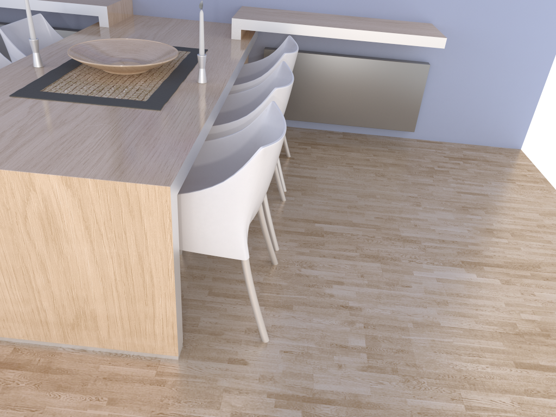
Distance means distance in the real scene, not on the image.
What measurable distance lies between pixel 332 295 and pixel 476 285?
696 mm

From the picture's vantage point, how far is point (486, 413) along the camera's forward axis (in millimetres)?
1647

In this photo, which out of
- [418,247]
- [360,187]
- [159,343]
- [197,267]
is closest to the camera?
[159,343]

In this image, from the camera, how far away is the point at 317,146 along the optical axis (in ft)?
11.3

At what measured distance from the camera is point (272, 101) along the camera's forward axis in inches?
72.0

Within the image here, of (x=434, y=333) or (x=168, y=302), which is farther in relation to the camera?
(x=434, y=333)

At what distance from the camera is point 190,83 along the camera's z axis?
2.17m

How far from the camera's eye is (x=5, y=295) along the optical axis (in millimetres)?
1635

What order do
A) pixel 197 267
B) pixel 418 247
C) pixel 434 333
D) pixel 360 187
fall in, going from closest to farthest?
pixel 434 333, pixel 197 267, pixel 418 247, pixel 360 187

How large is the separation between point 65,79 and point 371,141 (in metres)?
2.21

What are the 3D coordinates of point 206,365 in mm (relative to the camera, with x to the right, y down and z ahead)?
(-257, 565, 1730)

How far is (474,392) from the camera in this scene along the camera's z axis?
1.72 m

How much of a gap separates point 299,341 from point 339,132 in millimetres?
2185

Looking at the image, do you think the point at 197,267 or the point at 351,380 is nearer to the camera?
the point at 351,380

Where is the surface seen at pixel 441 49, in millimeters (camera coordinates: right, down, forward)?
(1136, -1109, 3352)

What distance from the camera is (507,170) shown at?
3.34 meters

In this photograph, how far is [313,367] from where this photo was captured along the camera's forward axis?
1757 mm

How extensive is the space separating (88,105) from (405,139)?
250cm

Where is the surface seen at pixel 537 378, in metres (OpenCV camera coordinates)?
(0.97, 0.63, 1.79)

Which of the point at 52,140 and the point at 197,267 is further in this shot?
the point at 197,267

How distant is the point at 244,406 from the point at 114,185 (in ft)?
2.74

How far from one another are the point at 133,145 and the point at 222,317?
781 mm

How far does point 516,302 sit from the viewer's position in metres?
2.15
